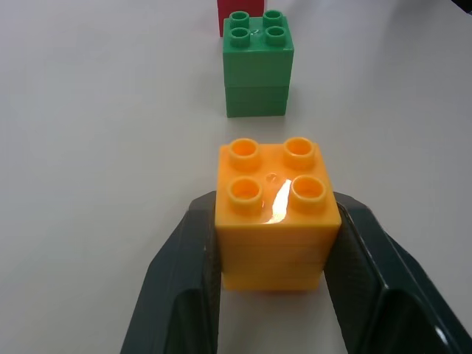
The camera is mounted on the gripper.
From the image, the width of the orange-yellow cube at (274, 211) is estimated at 3.1 centimeters.
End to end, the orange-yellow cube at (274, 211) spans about 4.4 centimeters.
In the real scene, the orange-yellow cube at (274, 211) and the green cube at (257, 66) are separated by 8.7 centimeters, point to point.
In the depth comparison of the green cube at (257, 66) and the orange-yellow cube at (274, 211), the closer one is the orange-yellow cube.
